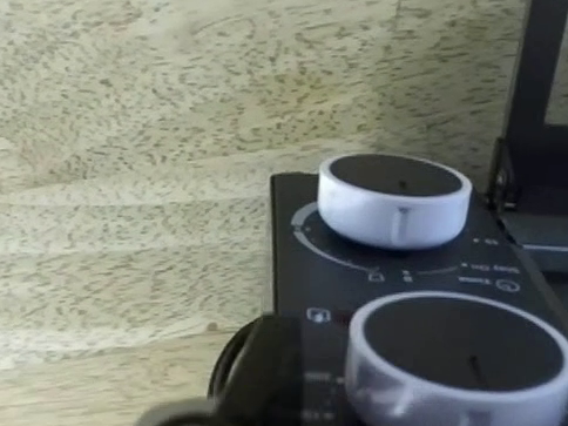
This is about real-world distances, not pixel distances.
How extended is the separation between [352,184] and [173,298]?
115 mm

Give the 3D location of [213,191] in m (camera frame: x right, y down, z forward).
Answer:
(-0.024, -0.007, 0.305)

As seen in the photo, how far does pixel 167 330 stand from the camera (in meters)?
0.318

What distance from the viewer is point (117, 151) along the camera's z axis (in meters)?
0.300

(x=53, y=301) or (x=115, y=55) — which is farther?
(x=53, y=301)

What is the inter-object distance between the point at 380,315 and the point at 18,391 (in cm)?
20.2

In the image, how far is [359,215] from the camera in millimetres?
221

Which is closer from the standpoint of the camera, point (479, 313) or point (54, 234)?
point (479, 313)

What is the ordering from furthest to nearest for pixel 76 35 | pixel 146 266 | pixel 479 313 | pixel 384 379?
pixel 146 266
pixel 76 35
pixel 479 313
pixel 384 379

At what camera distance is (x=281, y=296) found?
0.203 meters

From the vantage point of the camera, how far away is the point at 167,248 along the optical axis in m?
0.310

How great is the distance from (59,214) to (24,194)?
0.013m

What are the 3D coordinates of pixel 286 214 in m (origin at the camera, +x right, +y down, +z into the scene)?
(0.001, 0.000, 0.249)

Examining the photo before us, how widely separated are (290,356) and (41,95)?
0.569 feet

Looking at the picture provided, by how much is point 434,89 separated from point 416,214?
9.3cm

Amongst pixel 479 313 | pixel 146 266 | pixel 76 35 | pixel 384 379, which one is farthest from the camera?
pixel 146 266

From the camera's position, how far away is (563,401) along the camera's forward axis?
0.473 feet

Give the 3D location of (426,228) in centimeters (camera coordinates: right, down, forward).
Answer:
(3.7, 0.4, 22.0)

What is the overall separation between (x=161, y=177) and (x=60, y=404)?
0.094 metres

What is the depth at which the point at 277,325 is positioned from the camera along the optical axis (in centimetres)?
14.9

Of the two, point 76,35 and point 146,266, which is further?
point 146,266

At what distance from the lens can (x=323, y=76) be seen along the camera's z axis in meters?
0.296

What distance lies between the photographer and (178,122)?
0.979 feet
